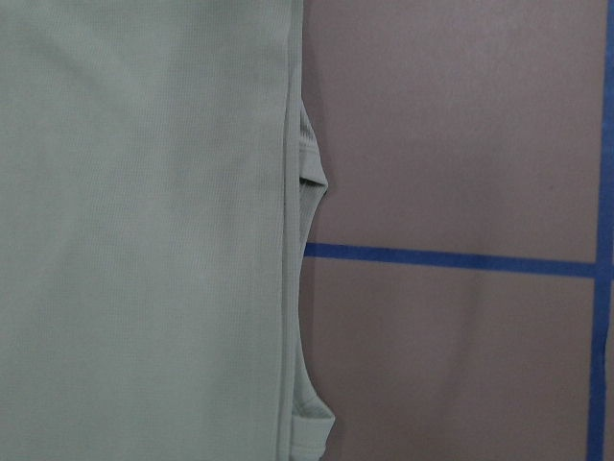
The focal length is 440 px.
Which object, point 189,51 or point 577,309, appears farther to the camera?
point 189,51

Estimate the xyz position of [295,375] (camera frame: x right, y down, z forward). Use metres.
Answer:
(-0.008, 0.098, 0.299)

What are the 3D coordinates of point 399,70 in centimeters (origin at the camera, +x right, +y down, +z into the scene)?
(6.3, -10.9, 30.4)

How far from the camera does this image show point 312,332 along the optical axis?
0.989 feet

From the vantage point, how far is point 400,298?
29.4cm

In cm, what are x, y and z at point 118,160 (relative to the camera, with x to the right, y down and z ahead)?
(-13.9, -5.0, 32.4)

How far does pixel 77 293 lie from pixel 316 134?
0.207 m

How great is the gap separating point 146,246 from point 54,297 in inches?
3.16

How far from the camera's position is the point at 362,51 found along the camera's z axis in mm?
308

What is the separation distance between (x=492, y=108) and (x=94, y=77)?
287 mm

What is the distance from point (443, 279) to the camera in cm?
29.2

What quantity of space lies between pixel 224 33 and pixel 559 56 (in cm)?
23.0

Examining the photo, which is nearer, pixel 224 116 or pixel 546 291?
pixel 546 291

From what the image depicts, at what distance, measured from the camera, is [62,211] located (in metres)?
0.327

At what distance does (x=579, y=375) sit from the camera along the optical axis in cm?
27.8

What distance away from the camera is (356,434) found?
0.293 meters

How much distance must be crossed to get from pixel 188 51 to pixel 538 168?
25.6 cm

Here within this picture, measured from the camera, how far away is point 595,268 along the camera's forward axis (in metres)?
0.281

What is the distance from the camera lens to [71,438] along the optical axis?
1.031ft

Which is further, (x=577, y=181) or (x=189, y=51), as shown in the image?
(x=189, y=51)

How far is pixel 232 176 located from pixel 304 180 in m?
0.051
